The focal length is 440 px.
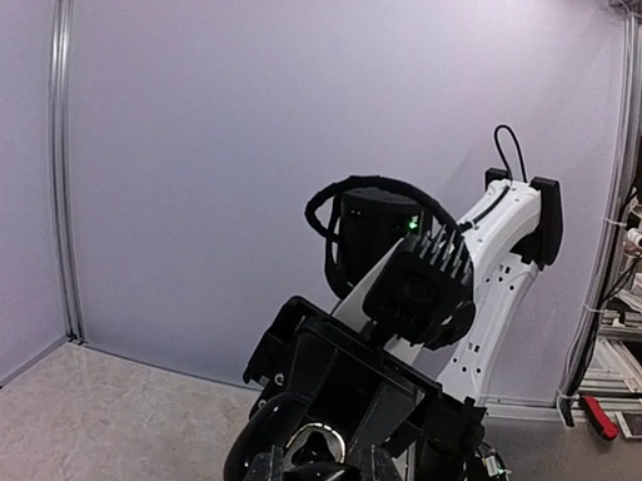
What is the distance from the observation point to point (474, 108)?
24.74 inches

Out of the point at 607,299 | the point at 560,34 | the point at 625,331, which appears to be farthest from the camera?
the point at 625,331

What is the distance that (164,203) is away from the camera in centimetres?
76.8

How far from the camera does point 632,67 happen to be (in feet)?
1.771

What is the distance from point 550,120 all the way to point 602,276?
10.55 inches

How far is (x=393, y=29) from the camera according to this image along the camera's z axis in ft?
2.036

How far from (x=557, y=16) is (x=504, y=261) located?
0.406 meters

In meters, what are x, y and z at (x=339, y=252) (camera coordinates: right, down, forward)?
(0.013, 0.008, 0.295)

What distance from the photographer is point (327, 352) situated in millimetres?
204

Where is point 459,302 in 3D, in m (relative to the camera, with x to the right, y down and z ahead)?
(0.058, 0.026, 0.178)

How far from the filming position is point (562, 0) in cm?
55.3

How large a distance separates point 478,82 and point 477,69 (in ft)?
0.064

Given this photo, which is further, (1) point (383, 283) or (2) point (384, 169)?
(2) point (384, 169)

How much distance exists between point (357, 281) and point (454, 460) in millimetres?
371

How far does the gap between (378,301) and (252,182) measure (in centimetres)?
56.5

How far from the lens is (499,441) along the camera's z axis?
62.8cm

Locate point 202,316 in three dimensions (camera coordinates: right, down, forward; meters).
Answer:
(-0.226, 0.144, 0.813)

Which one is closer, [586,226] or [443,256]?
[443,256]

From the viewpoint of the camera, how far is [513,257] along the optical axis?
1.633 feet

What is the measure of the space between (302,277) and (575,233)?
1.531 feet

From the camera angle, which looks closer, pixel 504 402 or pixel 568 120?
pixel 568 120

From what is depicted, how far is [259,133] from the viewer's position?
2.306 ft

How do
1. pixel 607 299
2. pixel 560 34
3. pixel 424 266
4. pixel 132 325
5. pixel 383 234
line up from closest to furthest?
pixel 424 266 < pixel 383 234 < pixel 560 34 < pixel 607 299 < pixel 132 325
